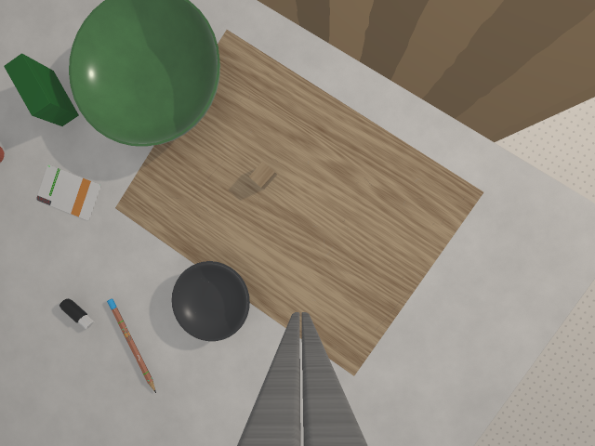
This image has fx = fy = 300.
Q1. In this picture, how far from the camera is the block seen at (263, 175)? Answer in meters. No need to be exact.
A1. 0.38 meters

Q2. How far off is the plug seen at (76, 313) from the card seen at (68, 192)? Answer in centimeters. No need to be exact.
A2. 17 centimeters

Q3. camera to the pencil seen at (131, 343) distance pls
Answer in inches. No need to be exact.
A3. 16 inches

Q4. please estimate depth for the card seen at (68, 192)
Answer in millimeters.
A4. 427 millimeters

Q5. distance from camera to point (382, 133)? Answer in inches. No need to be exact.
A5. 15 inches

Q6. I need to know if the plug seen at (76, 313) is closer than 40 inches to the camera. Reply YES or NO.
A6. YES

